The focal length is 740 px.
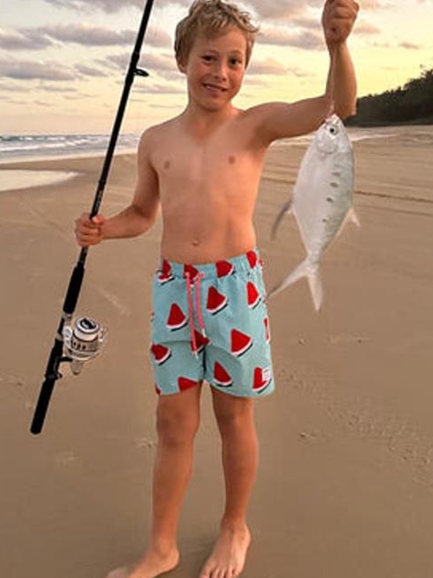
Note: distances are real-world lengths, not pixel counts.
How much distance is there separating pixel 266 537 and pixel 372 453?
2.43 ft

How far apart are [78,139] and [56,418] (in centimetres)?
3949

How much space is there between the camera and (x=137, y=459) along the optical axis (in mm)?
3260

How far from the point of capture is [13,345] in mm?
4451

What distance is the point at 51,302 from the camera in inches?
208

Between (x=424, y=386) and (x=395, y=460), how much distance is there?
2.56ft

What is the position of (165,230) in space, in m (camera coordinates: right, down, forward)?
(-0.17, -0.19, 2.43)

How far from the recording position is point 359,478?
121 inches

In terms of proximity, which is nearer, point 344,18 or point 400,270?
point 344,18

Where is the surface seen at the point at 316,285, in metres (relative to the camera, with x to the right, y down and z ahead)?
(0.27, -0.01, 2.04)

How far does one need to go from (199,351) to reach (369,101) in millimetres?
47609

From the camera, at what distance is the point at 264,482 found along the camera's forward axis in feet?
10.1

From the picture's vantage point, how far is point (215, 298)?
232cm

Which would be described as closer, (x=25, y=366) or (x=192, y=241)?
(x=192, y=241)

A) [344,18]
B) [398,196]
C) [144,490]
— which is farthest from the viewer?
[398,196]

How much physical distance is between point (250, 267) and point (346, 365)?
6.38ft

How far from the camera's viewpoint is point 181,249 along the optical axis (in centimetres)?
236

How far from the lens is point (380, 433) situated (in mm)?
3425

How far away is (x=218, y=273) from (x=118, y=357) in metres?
2.21

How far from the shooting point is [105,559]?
2.65 meters

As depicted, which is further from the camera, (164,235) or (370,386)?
(370,386)

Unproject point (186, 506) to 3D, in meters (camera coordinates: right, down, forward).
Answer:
(-0.12, 0.85, 2.94)

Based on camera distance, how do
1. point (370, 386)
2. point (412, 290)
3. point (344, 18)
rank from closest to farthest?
point (344, 18), point (370, 386), point (412, 290)
